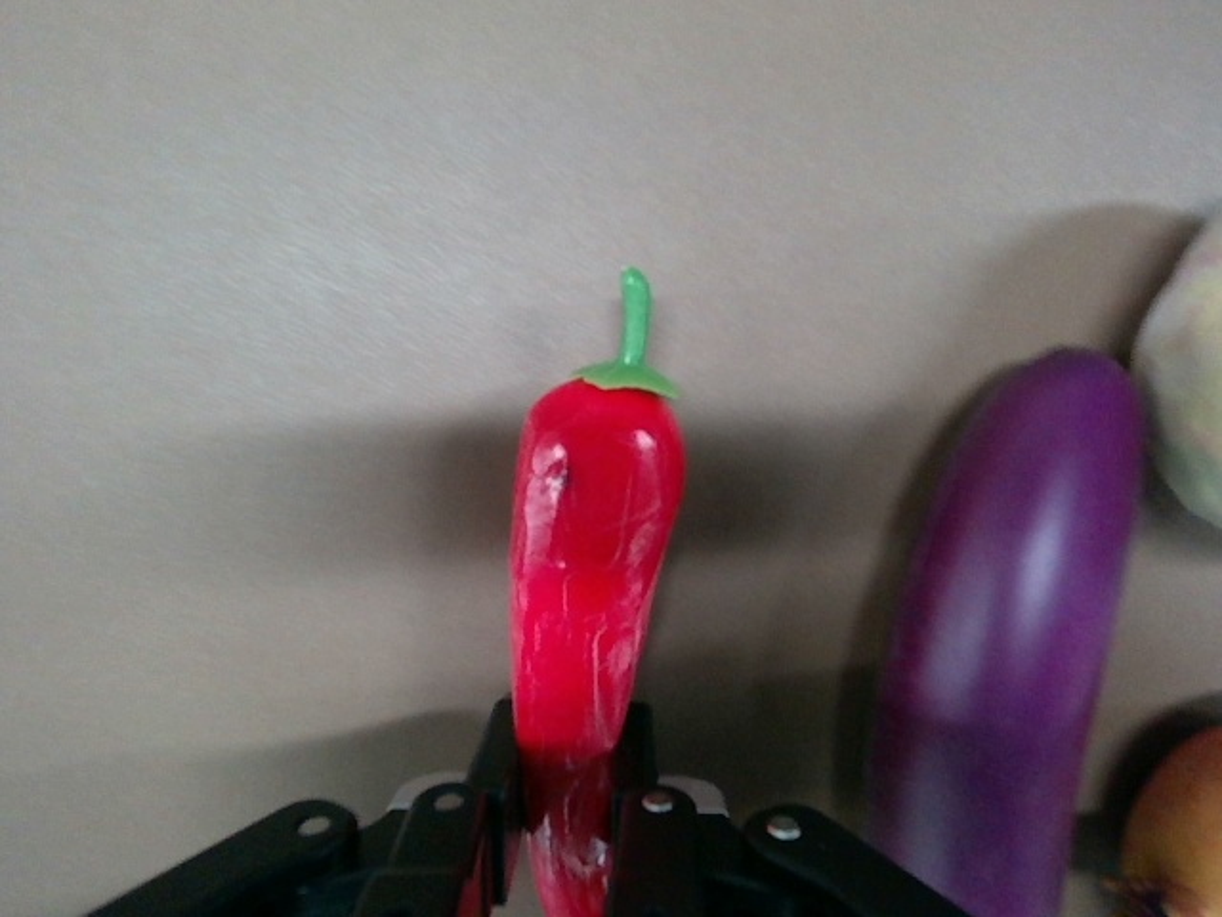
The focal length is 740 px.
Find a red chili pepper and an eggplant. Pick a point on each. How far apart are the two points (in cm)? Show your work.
Red chili pepper: at (600, 453), depth ≈ 11.9 cm
Eggplant: at (995, 658), depth ≈ 13.0 cm
Difference in the image plane ≈ 7.8 cm
Depth difference = 13.0 - 11.9 = 1.1 cm
Straight-line distance = √(difference in the image plane² + depth difference²) = √(7.8² + 1.1²) = 7.9 cm
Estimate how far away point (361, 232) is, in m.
0.141
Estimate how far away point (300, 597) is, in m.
0.149
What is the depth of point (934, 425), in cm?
16.0
